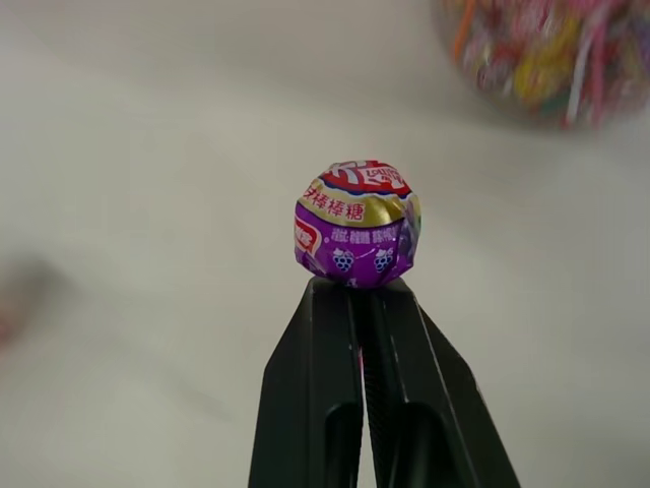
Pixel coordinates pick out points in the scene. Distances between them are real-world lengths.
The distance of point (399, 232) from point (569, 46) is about 0.16 m.
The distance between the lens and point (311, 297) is 0.08 m.
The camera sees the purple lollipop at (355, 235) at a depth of 0.08 m.
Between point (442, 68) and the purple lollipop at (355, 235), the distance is 0.18 m.
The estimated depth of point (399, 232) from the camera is 0.08 m.
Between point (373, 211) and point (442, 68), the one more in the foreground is point (373, 211).
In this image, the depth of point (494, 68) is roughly 0.20 m.
